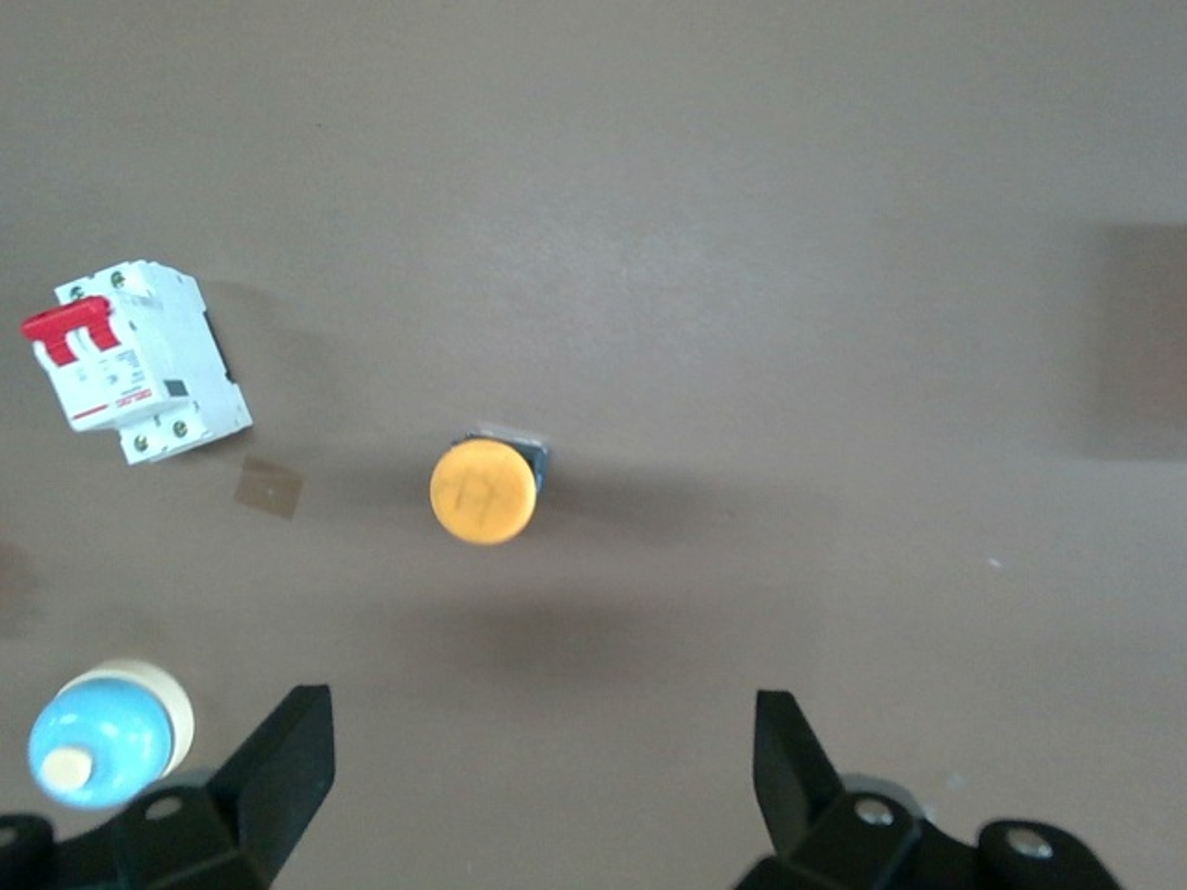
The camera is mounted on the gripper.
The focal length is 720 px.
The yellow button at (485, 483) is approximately 3.9 cm in width.
